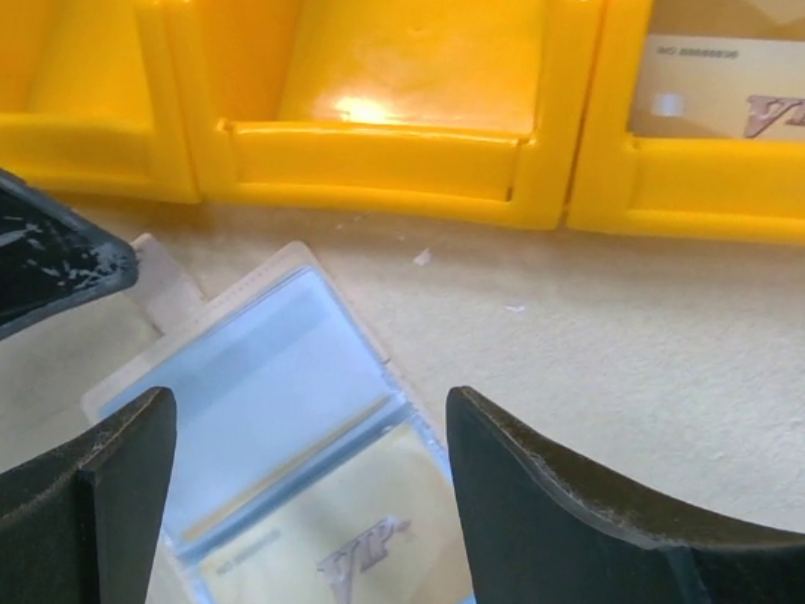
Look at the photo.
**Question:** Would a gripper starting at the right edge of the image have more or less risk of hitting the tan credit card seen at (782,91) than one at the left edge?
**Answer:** more

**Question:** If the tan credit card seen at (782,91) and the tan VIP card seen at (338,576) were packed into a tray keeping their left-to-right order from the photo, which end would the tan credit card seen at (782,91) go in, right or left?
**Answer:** right

